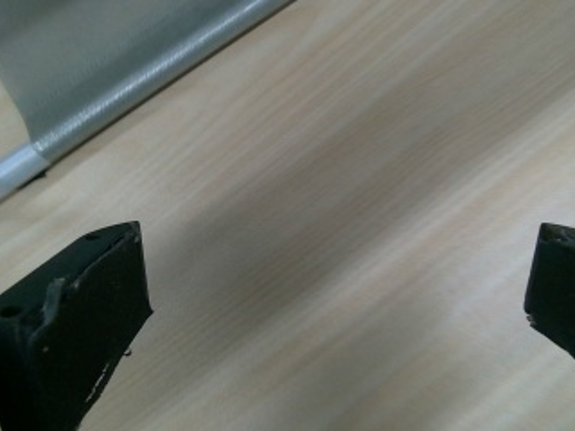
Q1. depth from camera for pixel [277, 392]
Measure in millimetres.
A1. ~138 millimetres

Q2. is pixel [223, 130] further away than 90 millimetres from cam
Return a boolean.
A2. true

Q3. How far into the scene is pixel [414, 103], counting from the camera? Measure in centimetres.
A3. ~16.1 centimetres

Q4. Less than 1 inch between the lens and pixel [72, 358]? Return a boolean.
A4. false

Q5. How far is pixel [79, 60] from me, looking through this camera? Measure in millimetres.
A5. ~173 millimetres

